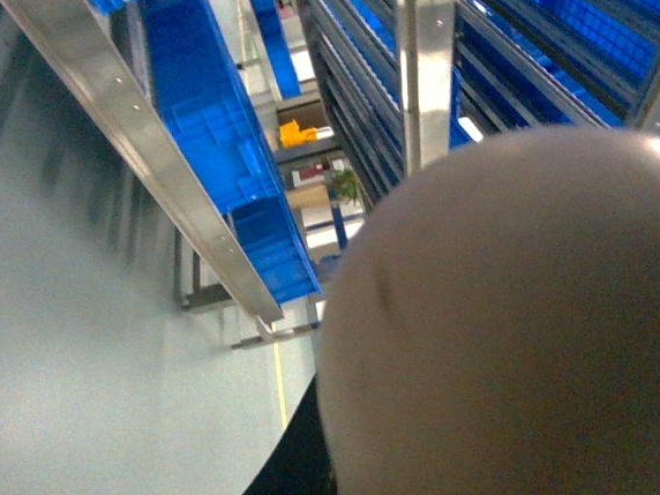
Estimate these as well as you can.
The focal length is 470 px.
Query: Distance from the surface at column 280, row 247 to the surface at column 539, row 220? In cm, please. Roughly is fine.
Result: About 125 cm
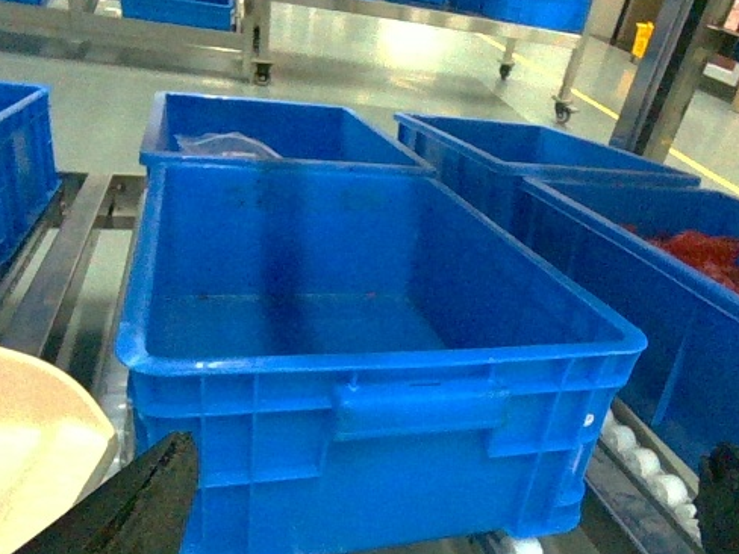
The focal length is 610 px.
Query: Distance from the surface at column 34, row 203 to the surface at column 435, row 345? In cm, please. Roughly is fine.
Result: About 64 cm
